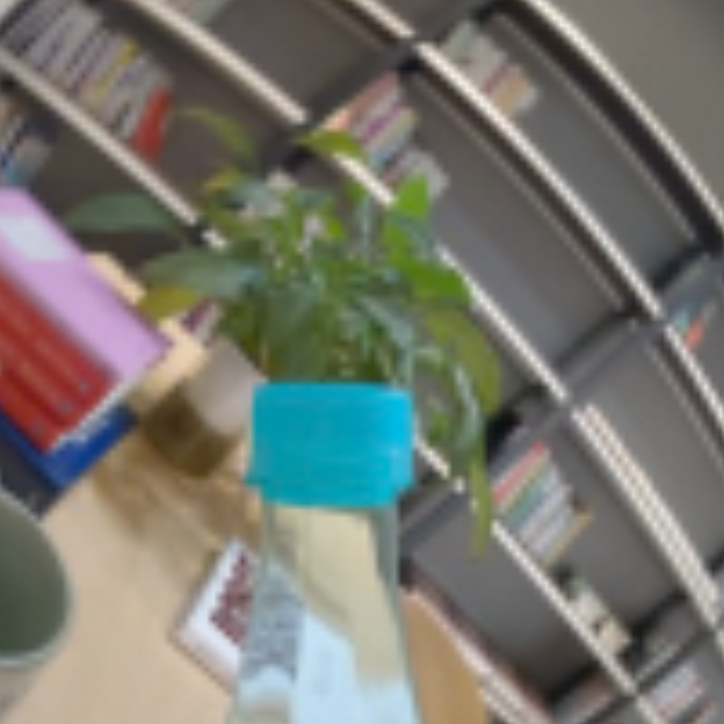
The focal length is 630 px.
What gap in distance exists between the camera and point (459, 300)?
61.6cm

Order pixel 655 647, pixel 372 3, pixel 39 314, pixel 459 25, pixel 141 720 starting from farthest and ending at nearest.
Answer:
pixel 655 647 → pixel 459 25 → pixel 372 3 → pixel 39 314 → pixel 141 720

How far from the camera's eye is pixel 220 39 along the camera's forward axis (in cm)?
194.5

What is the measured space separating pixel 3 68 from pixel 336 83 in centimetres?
118.9

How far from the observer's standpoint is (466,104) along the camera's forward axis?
6.001 ft

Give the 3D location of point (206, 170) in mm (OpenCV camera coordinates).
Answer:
(-497, -667, 2021)

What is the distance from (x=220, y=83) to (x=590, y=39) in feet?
4.277

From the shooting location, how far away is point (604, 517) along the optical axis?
2205 millimetres

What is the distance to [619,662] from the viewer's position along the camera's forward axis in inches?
85.03

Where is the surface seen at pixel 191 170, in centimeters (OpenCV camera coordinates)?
(-54.5, -67.1, 201.7)

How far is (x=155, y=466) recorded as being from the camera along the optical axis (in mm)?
590

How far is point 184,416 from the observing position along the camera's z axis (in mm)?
622

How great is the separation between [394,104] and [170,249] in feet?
2.852

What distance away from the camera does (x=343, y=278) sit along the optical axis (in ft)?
1.866

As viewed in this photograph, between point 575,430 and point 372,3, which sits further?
point 575,430

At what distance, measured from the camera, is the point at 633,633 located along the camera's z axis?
225.7cm

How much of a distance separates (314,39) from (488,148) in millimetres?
682

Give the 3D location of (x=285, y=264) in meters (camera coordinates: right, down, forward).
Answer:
(-0.066, -0.090, 0.563)

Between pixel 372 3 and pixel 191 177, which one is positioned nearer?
pixel 372 3

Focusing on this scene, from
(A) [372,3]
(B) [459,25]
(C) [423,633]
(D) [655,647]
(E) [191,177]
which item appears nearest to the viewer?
(C) [423,633]

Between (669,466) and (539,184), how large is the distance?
1.141 metres

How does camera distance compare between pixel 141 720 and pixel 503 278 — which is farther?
pixel 503 278

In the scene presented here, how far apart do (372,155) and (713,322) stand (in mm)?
1353
